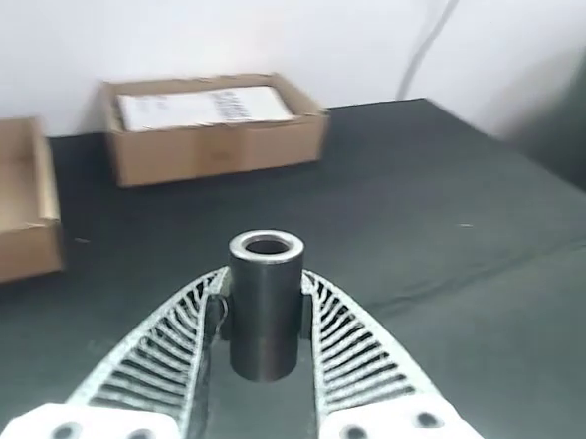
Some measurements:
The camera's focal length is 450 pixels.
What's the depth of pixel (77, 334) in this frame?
Somewhere near 10.4 in.
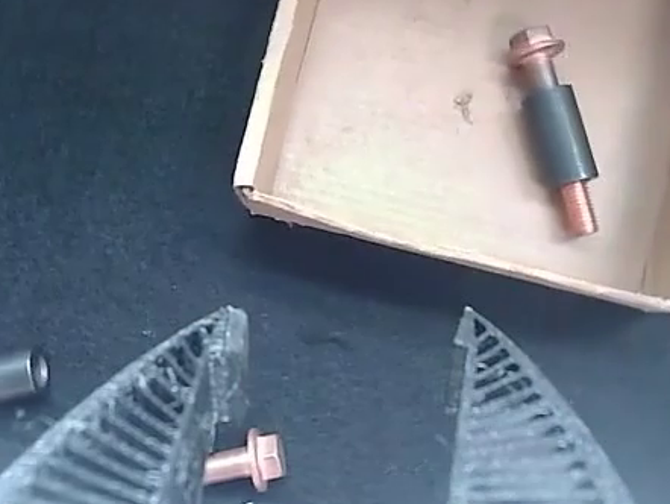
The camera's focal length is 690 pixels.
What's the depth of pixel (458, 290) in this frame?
Somewhere near 10.1 in.
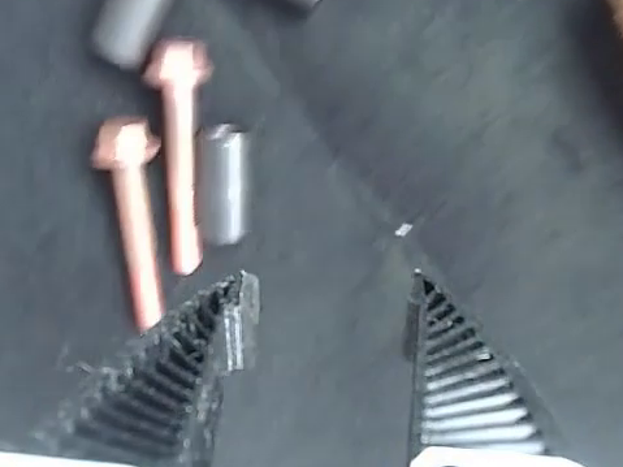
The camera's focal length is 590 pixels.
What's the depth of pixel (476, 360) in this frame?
Somewhere near 4.2 in.
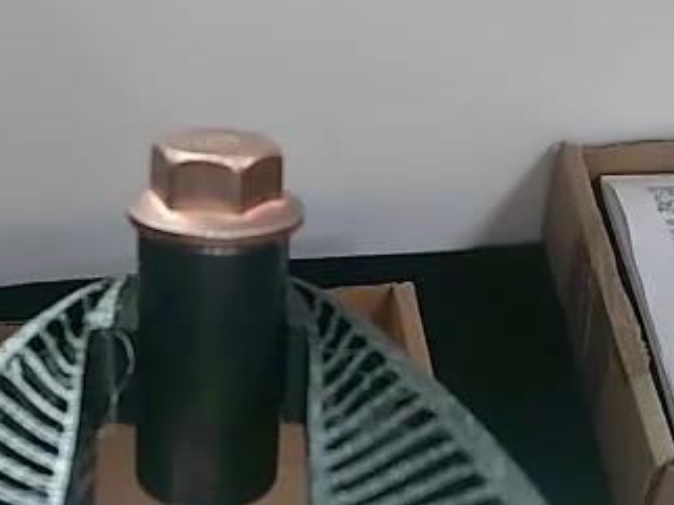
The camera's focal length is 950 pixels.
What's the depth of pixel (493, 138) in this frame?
Somewhere near 11.6 in.
